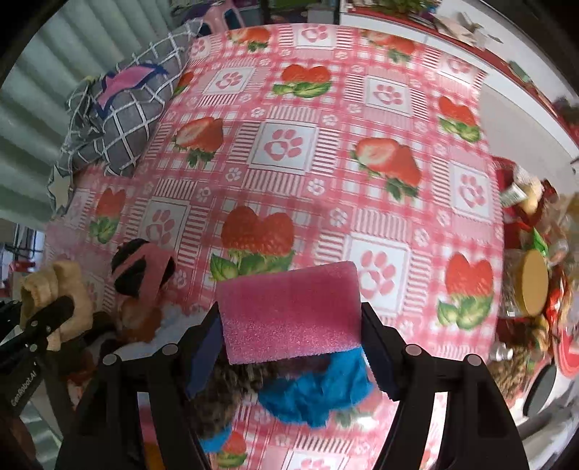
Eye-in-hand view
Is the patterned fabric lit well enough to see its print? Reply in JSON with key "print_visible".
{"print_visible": true}
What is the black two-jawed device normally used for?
gripping and picking up objects
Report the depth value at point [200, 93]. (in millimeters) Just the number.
271
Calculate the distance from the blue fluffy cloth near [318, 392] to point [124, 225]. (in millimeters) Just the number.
310
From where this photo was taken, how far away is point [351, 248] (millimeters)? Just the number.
215
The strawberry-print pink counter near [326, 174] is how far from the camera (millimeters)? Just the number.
230
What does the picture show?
A black gripper holds a pink block above a pink checkered fabric printed with strawberries and paw prints, with assorted items around the edges.
